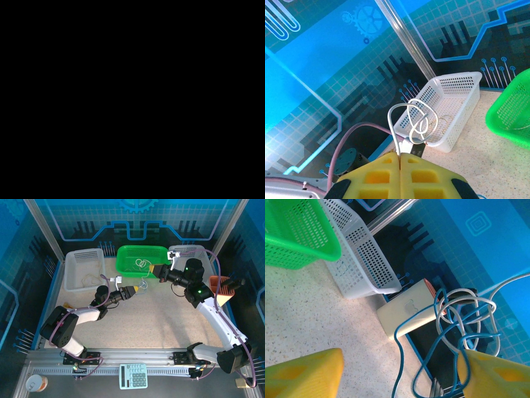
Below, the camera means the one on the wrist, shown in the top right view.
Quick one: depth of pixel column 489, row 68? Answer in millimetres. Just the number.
615
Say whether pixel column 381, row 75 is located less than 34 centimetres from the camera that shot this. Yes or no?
no
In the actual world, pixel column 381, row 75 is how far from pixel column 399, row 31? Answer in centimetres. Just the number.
23.6
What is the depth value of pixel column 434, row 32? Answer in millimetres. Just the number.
679
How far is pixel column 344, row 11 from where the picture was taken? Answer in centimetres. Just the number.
67.9
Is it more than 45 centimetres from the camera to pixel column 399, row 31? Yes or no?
yes
